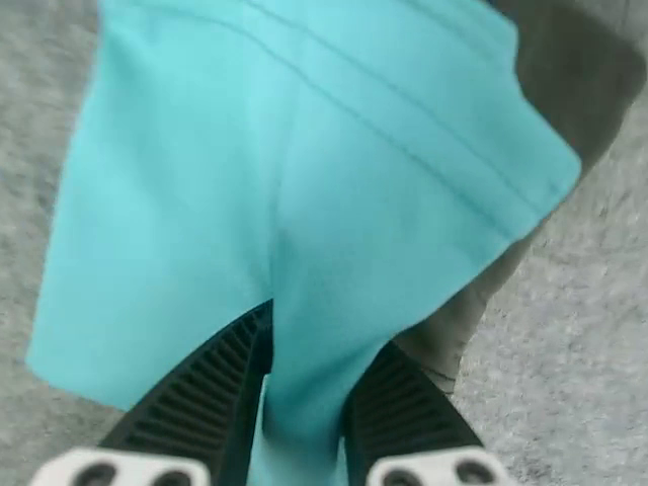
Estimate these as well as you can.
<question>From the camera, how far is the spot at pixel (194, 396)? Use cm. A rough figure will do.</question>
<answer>9 centimeters, roughly.</answer>
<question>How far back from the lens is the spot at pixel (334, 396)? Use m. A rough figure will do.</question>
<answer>0.10 meters or so.</answer>
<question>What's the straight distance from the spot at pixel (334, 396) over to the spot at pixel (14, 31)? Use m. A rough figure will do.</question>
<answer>They're about 0.17 meters apart.</answer>
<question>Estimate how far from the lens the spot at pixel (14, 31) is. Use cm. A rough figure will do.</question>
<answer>Approximately 16 centimeters.</answer>
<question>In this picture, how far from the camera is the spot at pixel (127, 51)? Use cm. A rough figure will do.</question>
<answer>I'd estimate 16 centimeters.</answer>
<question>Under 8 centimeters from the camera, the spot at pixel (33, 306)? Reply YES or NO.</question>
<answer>NO</answer>
